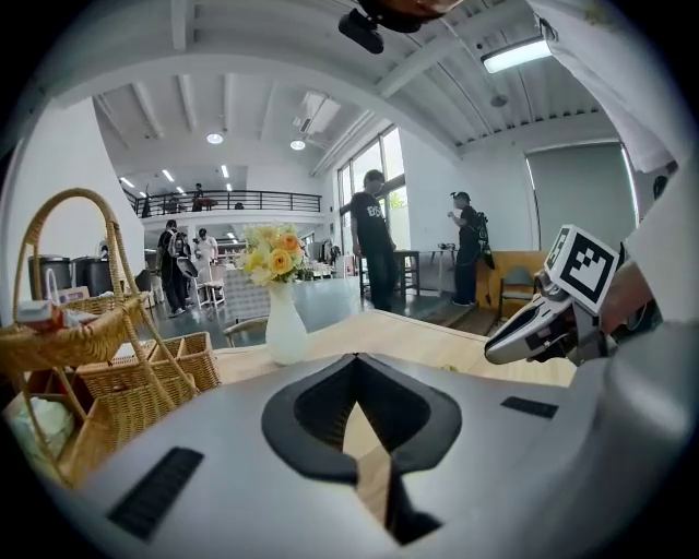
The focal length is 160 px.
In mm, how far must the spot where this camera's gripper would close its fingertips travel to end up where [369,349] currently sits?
321

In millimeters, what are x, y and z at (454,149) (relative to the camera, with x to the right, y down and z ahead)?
(1802, -2244, 2194)

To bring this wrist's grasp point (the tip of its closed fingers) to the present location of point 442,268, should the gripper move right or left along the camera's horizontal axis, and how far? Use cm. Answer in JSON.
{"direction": "right", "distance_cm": 160.2}

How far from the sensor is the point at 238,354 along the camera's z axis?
380 millimetres

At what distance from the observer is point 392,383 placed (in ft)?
0.230

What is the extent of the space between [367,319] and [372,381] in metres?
0.544

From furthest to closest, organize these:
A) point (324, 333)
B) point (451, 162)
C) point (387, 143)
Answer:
point (387, 143)
point (451, 162)
point (324, 333)

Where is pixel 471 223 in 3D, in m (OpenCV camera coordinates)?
(1.733, -0.777, 2.045)

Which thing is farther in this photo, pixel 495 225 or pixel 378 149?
pixel 378 149

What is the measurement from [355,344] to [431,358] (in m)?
0.200

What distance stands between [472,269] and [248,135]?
23.279ft

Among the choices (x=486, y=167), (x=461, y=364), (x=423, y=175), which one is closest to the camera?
(x=461, y=364)

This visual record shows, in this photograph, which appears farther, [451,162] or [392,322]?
[451,162]

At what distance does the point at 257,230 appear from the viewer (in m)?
0.299

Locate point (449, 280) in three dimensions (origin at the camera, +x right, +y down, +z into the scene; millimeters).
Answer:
(1705, 62, 2660)

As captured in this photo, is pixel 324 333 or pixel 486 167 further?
pixel 486 167

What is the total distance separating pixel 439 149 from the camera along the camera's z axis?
6.758ft

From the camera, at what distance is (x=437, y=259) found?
2.780 m

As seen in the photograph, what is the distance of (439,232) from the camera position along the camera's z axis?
2.802 m

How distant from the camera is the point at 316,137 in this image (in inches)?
169.36

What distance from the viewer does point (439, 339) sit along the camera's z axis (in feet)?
1.341

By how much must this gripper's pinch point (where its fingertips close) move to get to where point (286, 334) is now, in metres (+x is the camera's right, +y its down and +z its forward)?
(-0.156, 0.078, 0.238)

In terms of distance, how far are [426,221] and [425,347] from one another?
3162 mm

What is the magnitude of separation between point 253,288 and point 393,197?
3.840 meters

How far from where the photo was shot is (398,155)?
11.577ft

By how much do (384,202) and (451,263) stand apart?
8.250ft

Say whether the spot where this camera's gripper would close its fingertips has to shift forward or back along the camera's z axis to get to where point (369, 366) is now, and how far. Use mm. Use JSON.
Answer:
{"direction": "back", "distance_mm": 23}
